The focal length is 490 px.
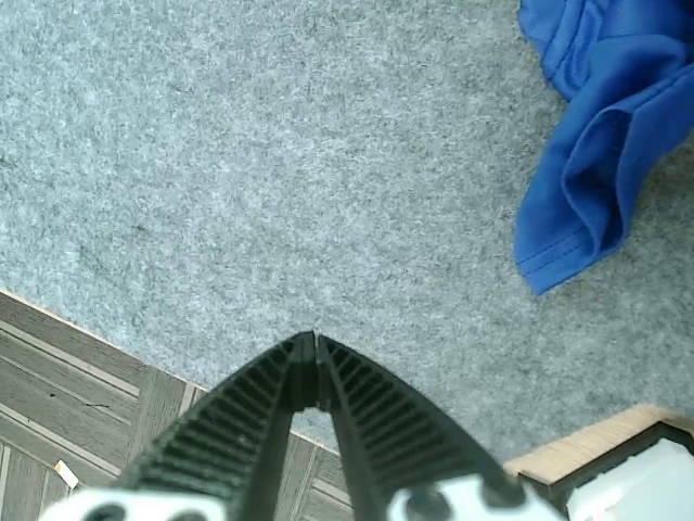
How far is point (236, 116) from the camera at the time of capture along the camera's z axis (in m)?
0.253

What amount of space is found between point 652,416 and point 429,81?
0.180m

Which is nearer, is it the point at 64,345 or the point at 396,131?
the point at 396,131

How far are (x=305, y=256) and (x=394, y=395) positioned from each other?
0.513ft

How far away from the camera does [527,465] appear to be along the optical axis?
0.239m

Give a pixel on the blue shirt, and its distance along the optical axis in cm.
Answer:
[591, 142], 17.9 cm

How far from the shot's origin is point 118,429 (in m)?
1.127

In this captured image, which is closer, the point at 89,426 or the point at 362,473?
the point at 362,473

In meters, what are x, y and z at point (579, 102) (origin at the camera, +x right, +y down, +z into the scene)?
(0.089, -0.060, 0.185)

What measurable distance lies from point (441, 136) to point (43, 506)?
145.6cm

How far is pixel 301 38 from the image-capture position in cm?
23.7

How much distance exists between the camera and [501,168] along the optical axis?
220 millimetres

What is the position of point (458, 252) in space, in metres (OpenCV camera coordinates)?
(0.054, -0.004, 0.231)

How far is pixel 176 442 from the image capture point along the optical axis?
0.299ft

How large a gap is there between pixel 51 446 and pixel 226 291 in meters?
1.203

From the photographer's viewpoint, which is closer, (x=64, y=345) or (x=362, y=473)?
(x=362, y=473)

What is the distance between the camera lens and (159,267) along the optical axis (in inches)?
11.10

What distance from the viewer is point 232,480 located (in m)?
0.083
